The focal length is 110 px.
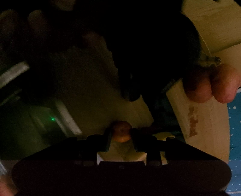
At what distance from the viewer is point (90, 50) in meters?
0.180

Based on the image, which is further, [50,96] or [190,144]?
[190,144]

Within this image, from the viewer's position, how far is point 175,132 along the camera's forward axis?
0.216 m

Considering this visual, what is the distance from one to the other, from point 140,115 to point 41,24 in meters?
0.271

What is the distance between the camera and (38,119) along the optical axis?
12.5 cm

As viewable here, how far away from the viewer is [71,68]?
0.160 meters

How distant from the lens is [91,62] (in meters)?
0.179

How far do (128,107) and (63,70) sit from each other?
0.417ft

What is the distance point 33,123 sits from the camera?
120mm

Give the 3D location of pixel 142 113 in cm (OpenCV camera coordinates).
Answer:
(4.0, 1.8, 21.8)

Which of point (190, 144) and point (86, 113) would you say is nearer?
point (86, 113)

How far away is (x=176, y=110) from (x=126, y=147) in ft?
0.358

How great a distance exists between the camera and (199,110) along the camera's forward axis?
8.52 inches

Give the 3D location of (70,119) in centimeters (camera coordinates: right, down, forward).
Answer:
(-7.4, 2.2, 14.9)

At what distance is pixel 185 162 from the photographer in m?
0.052

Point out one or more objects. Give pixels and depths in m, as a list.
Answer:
- pale wooden board [207, 120]: 0.228 m
- small orange fruit [121, 133]: 0.135 m

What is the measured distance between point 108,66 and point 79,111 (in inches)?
3.70

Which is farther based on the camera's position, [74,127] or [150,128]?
[150,128]
